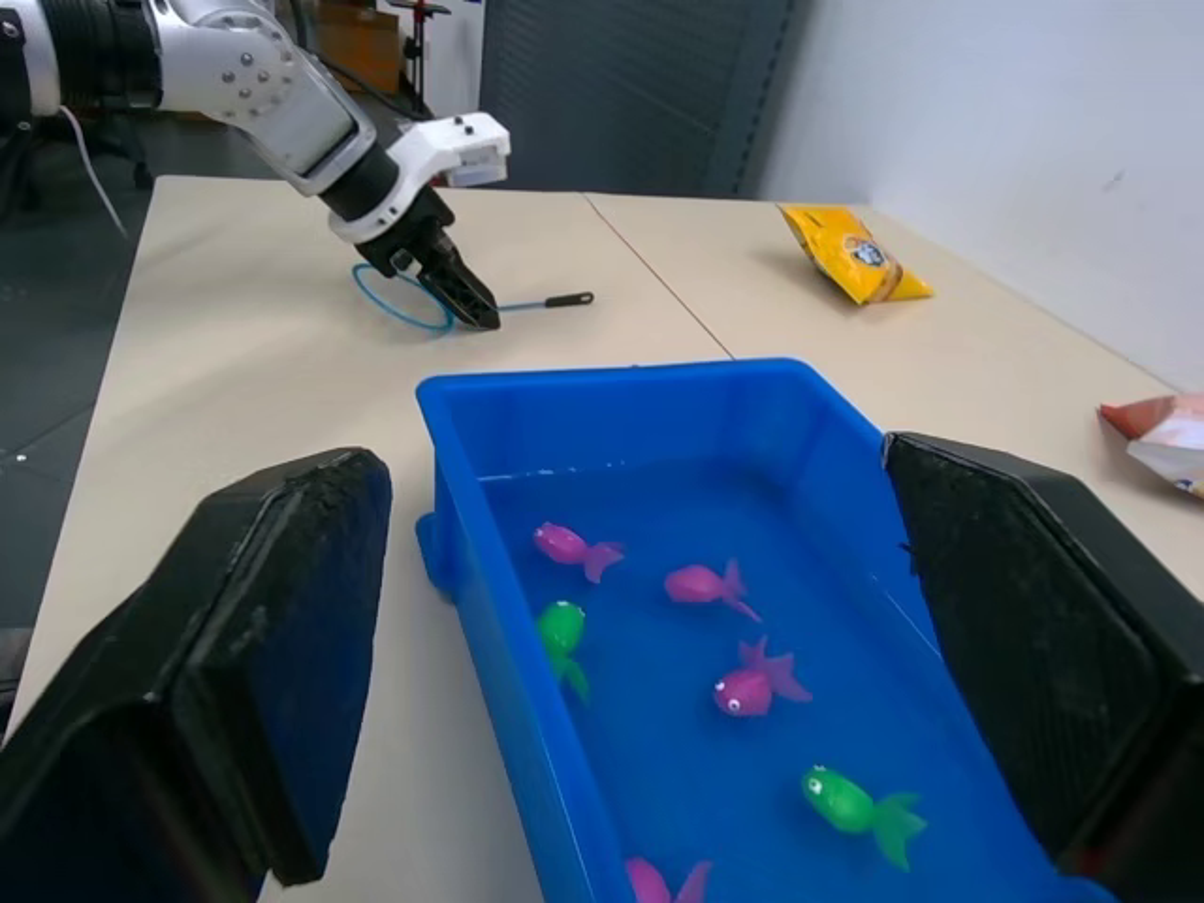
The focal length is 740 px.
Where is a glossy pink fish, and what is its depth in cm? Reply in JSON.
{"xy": [557, 544], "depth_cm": 31.6}
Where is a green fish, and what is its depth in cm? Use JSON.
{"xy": [830, 791], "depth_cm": 24.3}
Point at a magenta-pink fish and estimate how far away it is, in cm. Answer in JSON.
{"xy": [745, 695], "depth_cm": 27.4}
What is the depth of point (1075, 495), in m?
0.069
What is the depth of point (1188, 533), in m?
0.444
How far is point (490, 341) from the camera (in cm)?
50.2
